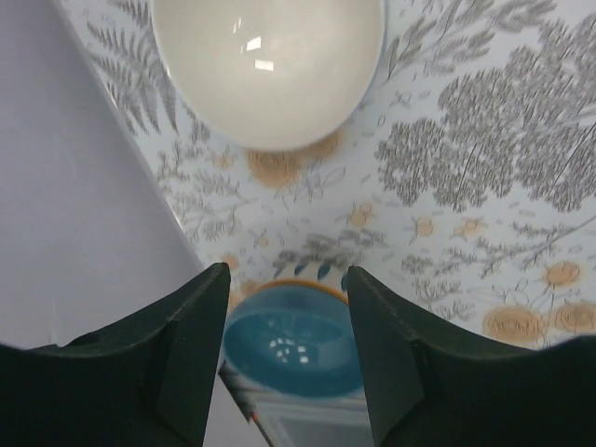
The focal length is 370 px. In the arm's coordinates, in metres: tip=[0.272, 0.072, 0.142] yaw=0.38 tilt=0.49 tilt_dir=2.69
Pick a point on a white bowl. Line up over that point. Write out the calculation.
White bowl: at (274, 72)
Spot straight below the gripper: (352, 166)
Offset right in the picture ≈ -0.056 m
Offset up in the picture ≈ 0.059 m
Picture right, in the arm's axes = (cos(yaw), sin(yaw)) = (cos(0.38), sin(0.38)) = (0.929, 0.371)
Picture up, in the arm's axes = (-sin(yaw), cos(yaw)) = (-0.371, 0.929)
Move = offset right · picture right + offset up · picture up = -0.056 · (0.929, 0.371) + 0.059 · (-0.371, 0.929) = (-0.074, 0.034) m
New position = tip + move = (0.272, 0.072) + (-0.074, 0.034) = (0.198, 0.106) m
Distance to move = √((-0.074)² + 0.034²) = 0.081 m
Lined up to begin with (within 0.02 m)? 0.081 ≥ 0.02, so no
